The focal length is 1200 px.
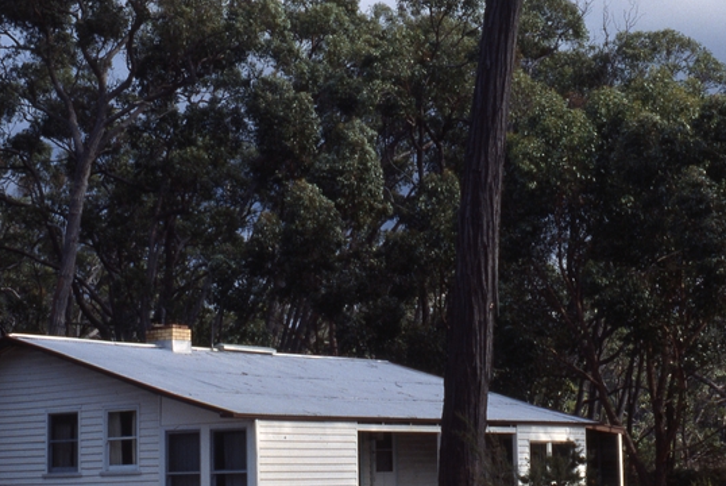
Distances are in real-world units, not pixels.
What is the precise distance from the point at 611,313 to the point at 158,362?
10.8 metres

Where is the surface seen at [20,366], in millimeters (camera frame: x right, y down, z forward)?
(-6313, 2279, 22077)

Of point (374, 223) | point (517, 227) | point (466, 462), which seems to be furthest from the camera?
point (374, 223)

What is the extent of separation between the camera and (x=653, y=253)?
27334 mm

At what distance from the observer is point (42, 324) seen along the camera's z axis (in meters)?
41.8

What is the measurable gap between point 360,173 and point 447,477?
21.0 meters

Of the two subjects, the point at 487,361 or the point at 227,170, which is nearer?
the point at 487,361

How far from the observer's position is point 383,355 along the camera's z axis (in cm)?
3403

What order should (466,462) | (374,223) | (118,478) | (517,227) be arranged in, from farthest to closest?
(374,223)
(517,227)
(118,478)
(466,462)

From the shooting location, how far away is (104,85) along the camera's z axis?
34.4m

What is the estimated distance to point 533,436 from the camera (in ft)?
81.4

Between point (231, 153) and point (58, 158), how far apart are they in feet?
18.2

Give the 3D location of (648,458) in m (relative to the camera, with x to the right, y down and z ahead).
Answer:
(8.46, 6.38, 35.53)

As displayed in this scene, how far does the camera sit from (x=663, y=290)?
27.6 metres

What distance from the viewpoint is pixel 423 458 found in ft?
85.6

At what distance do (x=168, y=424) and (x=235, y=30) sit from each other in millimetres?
16994

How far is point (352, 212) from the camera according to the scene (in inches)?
1324

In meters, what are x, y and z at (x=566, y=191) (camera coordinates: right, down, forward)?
(4.81, -1.23, 28.44)

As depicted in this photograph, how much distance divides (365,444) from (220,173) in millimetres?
13159

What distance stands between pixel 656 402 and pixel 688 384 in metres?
5.06

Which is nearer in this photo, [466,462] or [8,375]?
[466,462]

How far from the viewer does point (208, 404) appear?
18.1 metres

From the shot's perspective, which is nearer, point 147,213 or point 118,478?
point 118,478
